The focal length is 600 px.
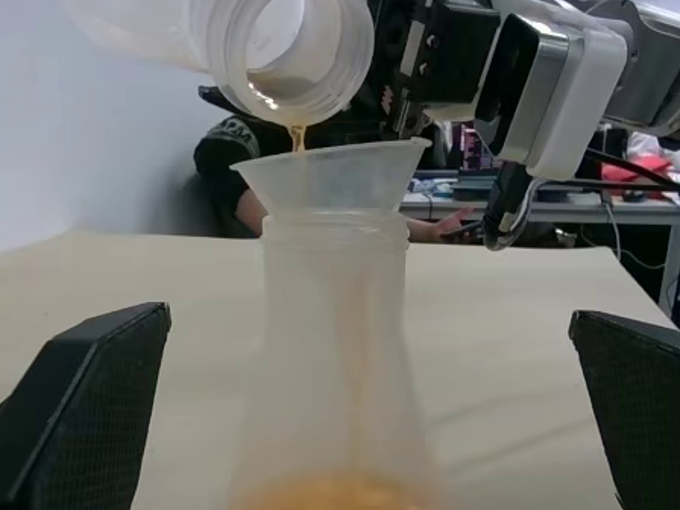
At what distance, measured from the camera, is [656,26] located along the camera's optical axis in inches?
10.73

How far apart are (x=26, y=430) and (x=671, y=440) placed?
74 mm

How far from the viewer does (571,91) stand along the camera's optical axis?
198mm

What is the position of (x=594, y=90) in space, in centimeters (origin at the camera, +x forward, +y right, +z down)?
(20.2, 8.4, -5.4)

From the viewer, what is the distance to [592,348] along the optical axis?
0.097 m

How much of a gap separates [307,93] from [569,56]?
8.5 centimetres

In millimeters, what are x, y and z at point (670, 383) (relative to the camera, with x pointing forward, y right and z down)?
(74, 41, 16)

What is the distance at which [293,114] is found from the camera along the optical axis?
7.97 inches

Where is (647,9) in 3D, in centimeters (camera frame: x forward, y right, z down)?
(27.5, 13.7, -11.0)

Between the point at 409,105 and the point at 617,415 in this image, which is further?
the point at 409,105

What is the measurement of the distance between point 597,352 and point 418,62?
0.133m

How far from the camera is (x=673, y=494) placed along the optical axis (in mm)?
72

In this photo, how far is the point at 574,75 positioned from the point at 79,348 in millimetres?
177

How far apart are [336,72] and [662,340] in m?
0.146

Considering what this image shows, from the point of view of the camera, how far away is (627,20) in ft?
0.894

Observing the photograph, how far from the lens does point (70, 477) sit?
0.062 metres

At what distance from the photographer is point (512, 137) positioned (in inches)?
8.29

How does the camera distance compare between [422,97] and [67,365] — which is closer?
[67,365]

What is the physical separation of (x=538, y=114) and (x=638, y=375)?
0.473ft

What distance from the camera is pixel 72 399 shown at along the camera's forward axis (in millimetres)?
64

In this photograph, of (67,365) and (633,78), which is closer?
(67,365)
